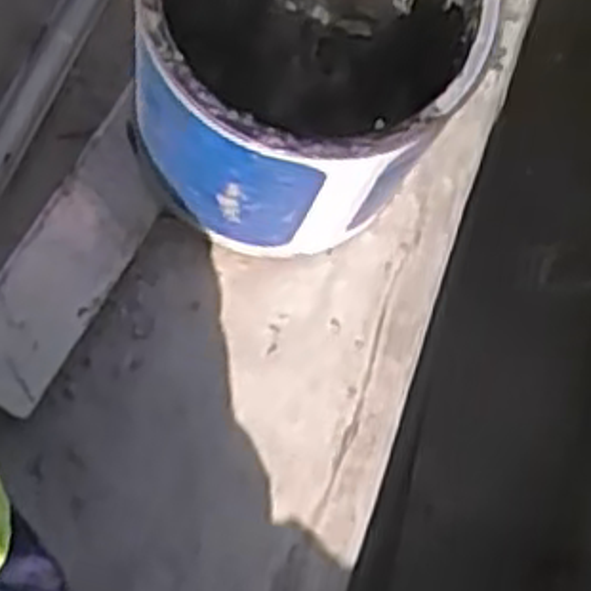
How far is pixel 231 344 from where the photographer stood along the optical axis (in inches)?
16.61

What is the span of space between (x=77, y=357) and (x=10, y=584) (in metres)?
0.178

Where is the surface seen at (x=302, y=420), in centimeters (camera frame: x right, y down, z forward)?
(0.2, 4.2, 41.4)

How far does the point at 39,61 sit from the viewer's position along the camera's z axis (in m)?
0.431

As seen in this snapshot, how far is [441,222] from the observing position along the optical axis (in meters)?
0.427

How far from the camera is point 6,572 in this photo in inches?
9.88

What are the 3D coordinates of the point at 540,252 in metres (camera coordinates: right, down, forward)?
(0.305, -0.054, 1.497)

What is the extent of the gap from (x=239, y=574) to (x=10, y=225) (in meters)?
0.146

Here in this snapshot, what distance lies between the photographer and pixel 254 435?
41.4cm

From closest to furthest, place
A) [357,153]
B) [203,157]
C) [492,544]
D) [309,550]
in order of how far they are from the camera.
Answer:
1. [357,153]
2. [203,157]
3. [309,550]
4. [492,544]

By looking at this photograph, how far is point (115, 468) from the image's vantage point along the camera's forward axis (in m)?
0.414

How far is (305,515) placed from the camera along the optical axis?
40.3 cm

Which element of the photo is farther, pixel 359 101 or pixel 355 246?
pixel 355 246

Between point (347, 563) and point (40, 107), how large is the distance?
19.6 centimetres

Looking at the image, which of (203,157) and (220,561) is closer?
(203,157)

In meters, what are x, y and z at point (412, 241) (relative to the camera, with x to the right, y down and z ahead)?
(0.042, -0.020, 0.426)

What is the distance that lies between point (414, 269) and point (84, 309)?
0.381 ft

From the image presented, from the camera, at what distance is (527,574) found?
4.660ft

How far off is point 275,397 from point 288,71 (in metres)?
0.114

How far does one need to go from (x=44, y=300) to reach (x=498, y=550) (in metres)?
1.109

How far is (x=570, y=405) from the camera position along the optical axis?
147.1 cm

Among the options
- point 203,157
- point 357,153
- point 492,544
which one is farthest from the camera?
point 492,544
